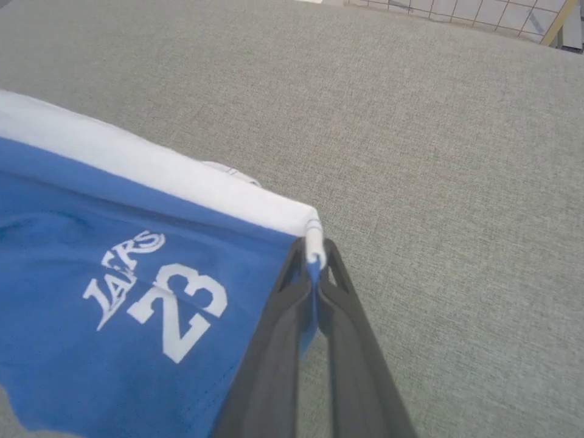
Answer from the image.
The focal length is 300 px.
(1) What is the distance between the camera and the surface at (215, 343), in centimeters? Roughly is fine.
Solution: It's about 13 cm away.
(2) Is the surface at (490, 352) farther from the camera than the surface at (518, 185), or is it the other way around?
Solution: The surface at (518, 185) is farther.
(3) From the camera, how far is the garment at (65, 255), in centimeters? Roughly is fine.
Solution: 15 cm, roughly.
